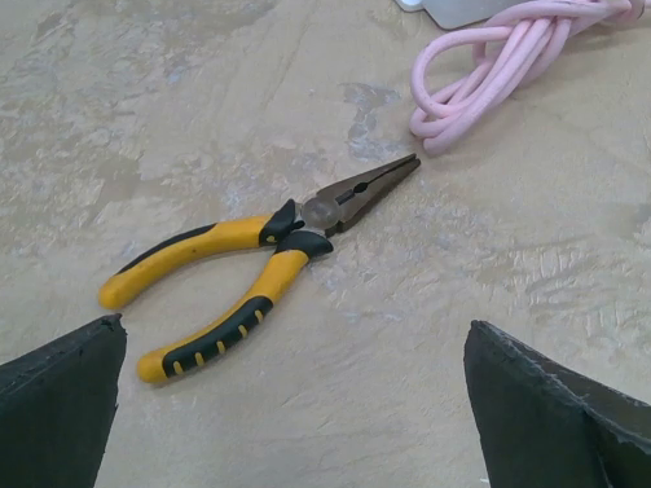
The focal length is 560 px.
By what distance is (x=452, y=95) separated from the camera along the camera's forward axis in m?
0.300

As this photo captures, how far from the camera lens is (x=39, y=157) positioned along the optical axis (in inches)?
11.43

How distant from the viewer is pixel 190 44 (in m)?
0.335

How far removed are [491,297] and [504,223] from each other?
41 mm

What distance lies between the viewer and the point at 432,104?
267 millimetres

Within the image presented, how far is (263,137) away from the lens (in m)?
0.296

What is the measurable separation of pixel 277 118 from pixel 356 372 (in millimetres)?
147

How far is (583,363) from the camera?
9.14 inches

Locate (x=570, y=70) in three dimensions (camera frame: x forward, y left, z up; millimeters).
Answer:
(321, -142, 101)

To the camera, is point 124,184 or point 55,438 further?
point 124,184

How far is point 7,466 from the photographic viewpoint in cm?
9.1

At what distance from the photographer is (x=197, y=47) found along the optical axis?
333 millimetres

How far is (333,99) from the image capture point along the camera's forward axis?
1.017 ft

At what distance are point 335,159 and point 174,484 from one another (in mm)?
168

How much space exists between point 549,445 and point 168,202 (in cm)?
22.1

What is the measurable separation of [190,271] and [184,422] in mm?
68

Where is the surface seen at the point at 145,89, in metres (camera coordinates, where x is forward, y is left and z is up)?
(0.315, 0.102, 0.087)

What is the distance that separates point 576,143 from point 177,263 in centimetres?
21.3

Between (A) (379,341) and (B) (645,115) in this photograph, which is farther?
(B) (645,115)

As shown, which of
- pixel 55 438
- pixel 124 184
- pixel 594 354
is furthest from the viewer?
pixel 124 184

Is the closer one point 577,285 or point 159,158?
point 577,285

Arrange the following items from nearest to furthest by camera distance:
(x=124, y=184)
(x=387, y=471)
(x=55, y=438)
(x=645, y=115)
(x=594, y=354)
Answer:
(x=55, y=438)
(x=387, y=471)
(x=594, y=354)
(x=124, y=184)
(x=645, y=115)

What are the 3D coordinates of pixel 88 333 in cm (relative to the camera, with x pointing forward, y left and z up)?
(12.7, 5.4, -2.0)
